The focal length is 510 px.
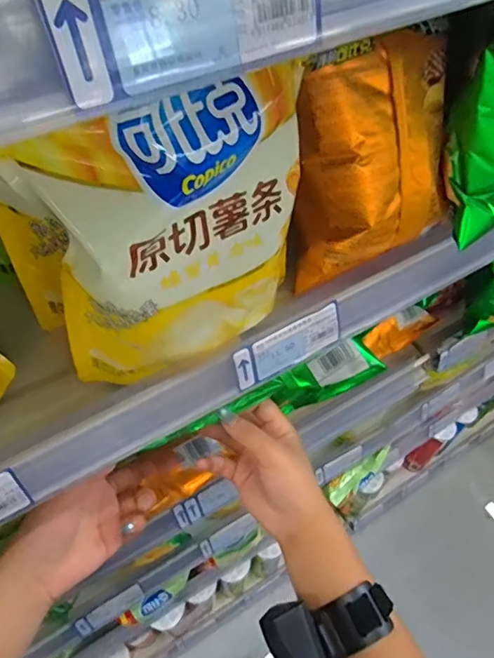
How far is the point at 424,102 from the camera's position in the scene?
35.8 centimetres

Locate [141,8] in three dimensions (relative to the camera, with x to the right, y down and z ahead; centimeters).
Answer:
(-3.2, -9.6, 15.2)

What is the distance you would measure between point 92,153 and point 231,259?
0.100 m

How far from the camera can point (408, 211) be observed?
37.9cm

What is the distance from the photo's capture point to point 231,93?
0.243 meters

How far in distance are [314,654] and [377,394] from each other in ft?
1.174

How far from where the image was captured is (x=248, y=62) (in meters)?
0.177

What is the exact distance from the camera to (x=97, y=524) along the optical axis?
419 millimetres

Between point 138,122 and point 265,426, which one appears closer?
point 138,122

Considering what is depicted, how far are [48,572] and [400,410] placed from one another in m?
0.639

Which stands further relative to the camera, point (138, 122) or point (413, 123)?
point (413, 123)

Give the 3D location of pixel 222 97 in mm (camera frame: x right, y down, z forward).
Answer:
(-12, -109, 239)

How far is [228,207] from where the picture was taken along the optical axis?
0.271 meters

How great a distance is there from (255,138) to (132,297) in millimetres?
103

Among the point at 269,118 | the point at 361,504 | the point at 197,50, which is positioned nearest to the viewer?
the point at 197,50

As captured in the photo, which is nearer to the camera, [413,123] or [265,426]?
[413,123]

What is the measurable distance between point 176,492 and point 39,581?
0.165m

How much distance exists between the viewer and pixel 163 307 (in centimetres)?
28.6

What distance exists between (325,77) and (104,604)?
70.8 centimetres

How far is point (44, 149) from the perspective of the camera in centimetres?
22.8

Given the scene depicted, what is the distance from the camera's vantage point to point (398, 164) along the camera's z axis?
0.359 m

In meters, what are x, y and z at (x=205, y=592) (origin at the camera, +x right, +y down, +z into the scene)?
(-0.080, 0.507, 0.979)

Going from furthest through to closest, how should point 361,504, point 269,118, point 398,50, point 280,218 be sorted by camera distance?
1. point 361,504
2. point 398,50
3. point 280,218
4. point 269,118
